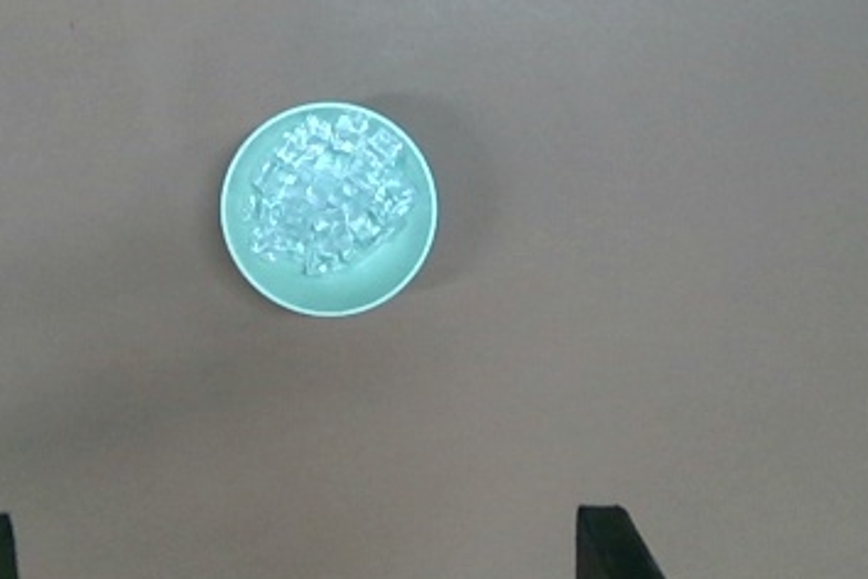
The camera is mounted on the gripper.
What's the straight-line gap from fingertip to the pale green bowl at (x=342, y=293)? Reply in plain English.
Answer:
The gap from the gripper tips to the pale green bowl is around 44.8 centimeters.
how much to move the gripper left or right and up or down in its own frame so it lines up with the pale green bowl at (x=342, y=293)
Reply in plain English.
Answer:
The in-plane displacement from the gripper axis to the pale green bowl at (x=342, y=293) amounts to 0.3 centimeters to the right and 6.4 centimeters down.
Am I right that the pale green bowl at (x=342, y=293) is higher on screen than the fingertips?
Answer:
Yes.
